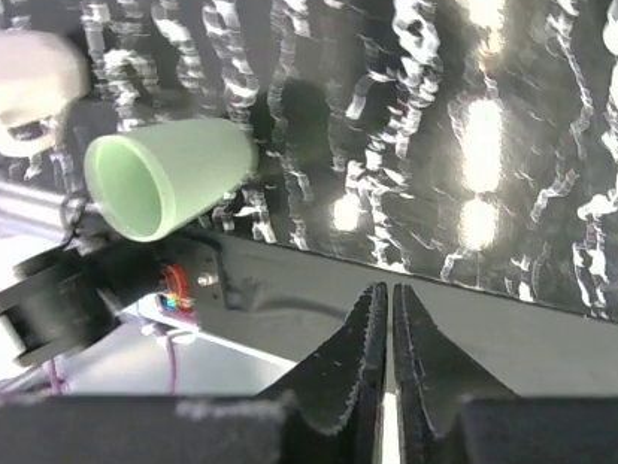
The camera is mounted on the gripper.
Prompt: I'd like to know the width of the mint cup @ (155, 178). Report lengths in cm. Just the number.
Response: 7.2

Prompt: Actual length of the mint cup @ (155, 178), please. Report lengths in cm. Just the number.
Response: 12.4

